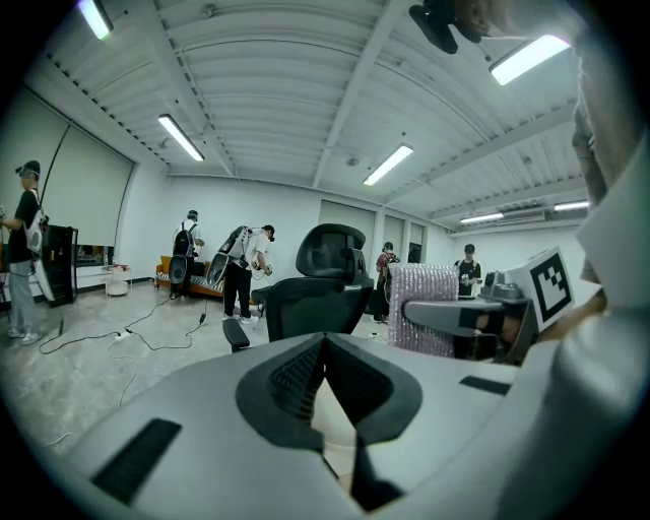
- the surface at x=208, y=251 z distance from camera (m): 3.02
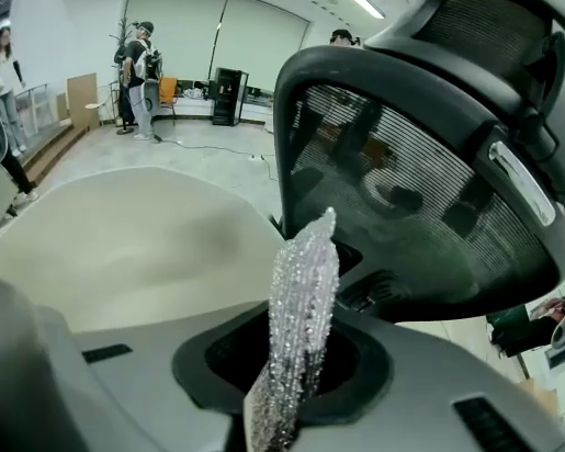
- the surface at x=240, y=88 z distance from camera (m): 2.50
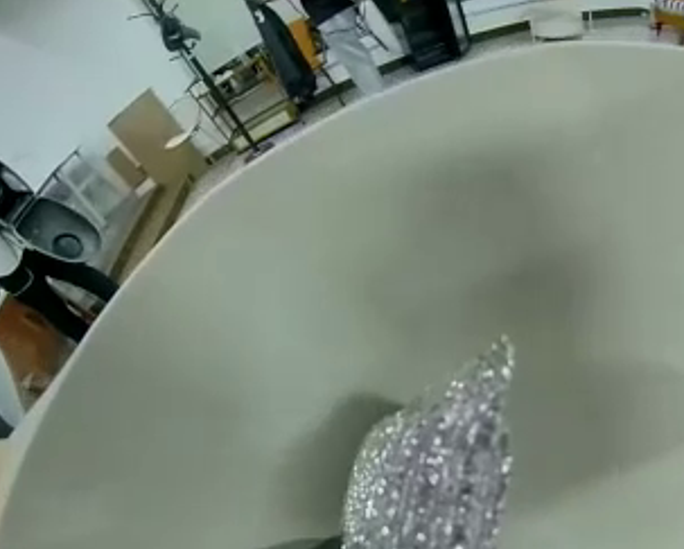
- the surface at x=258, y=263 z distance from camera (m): 0.11
